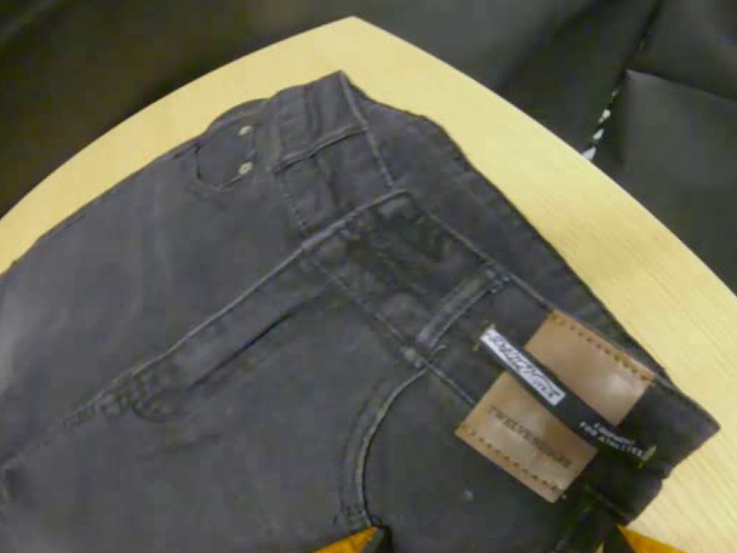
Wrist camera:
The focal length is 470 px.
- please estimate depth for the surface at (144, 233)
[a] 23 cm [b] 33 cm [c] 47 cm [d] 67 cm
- a
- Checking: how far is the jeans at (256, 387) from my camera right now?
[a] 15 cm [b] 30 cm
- a
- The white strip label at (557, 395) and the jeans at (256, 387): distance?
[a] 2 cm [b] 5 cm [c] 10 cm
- c
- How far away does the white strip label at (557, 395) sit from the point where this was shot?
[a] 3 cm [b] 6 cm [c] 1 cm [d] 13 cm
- d
